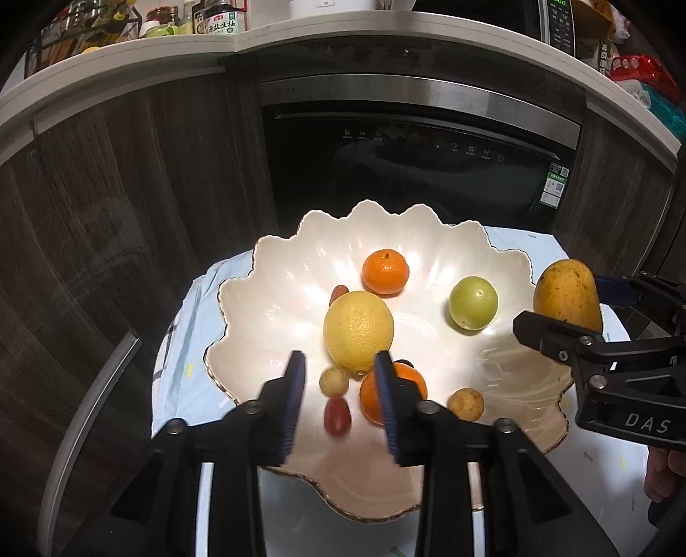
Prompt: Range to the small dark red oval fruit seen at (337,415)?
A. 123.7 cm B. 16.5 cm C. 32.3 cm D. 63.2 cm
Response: B. 16.5 cm

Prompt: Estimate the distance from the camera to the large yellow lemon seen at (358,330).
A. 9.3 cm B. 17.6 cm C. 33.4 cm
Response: B. 17.6 cm

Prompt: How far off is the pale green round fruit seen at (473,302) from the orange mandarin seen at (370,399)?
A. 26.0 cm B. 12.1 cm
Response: B. 12.1 cm

